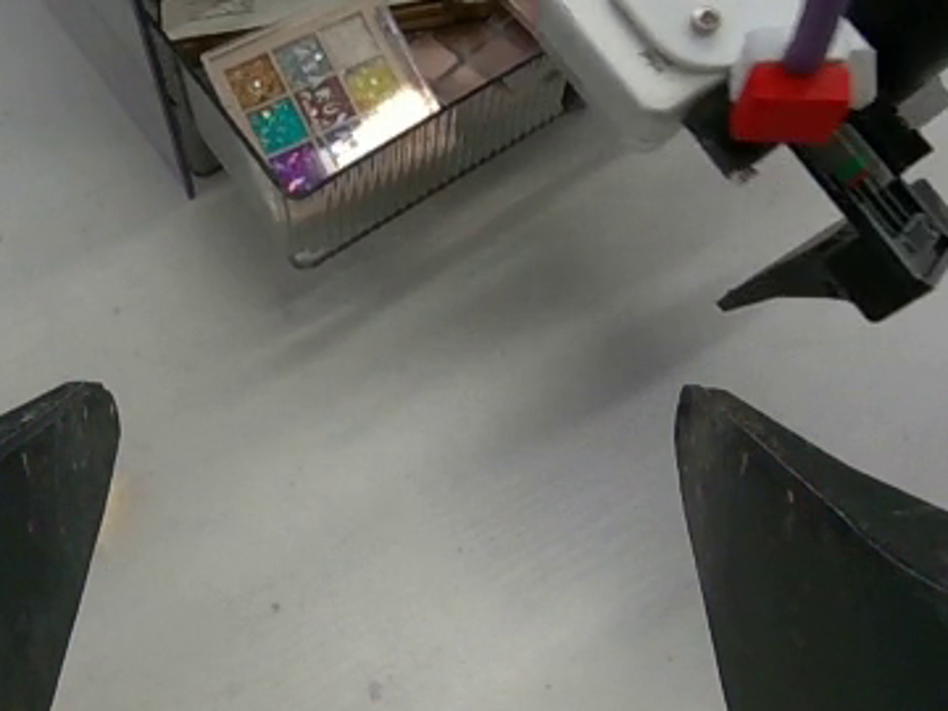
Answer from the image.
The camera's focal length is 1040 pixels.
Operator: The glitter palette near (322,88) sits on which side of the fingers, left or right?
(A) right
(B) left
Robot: B
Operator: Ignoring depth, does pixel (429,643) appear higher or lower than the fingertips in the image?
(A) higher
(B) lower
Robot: B
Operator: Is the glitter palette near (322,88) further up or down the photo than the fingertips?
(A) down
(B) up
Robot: B
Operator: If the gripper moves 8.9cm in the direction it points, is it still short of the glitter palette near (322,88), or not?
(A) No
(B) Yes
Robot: B
